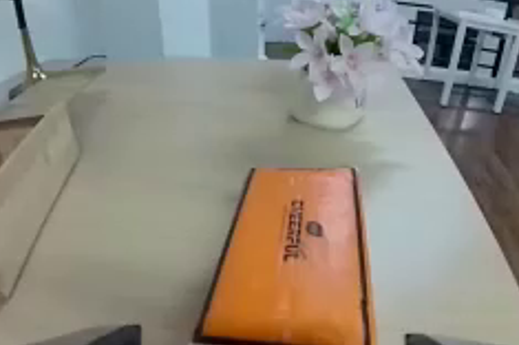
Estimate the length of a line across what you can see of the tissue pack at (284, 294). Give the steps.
Physical span ≈ 7.8 cm
Edges: (208, 294), (367, 294)
Span in the image = 367 − 208 = 159 px
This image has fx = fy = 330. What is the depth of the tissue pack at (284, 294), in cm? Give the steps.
Distance = focal length × physical span / span in the image = 330 × 7.8 / 159 = 16.2 cm
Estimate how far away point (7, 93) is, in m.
0.626
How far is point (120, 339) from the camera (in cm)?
7.7
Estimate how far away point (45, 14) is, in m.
0.827
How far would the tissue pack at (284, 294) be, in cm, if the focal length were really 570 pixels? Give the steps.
Distance = focal length × physical span / span in the image = 570 × 7.8 / 159 = 28.0 cm
